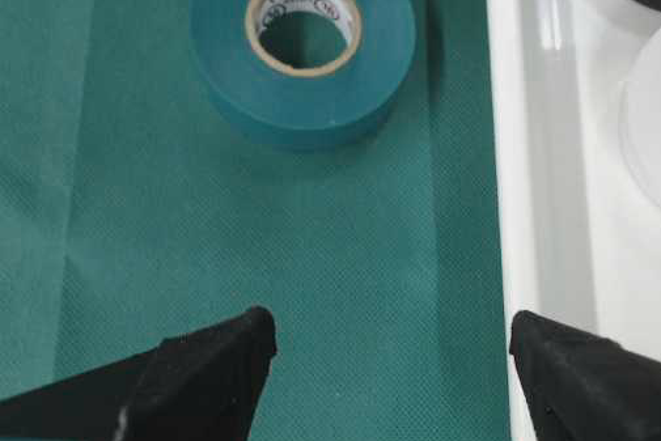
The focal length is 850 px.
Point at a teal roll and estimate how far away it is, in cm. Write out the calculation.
Pixel: (223, 42)
Edge pixels: (199, 62), (411, 62)
Span in pixels = 411 − 199 = 212 px
True span ≈ 6.7 cm
Distance = focal length × true span ÷ span in pixels = 850 × 6.7 ÷ 212 = 26.9 cm
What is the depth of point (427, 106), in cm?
29.1
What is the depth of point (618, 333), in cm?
28.2
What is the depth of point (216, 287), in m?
0.268
